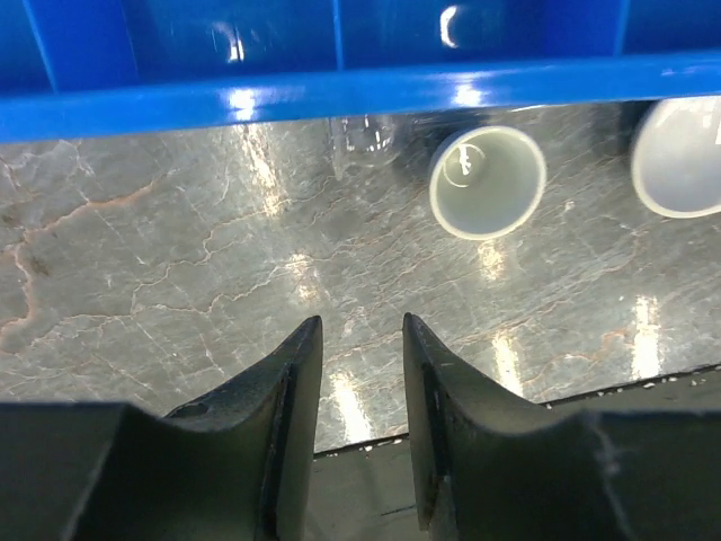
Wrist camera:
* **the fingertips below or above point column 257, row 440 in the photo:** above
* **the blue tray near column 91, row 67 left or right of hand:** left
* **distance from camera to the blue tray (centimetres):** 13.1
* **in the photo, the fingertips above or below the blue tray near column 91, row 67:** below
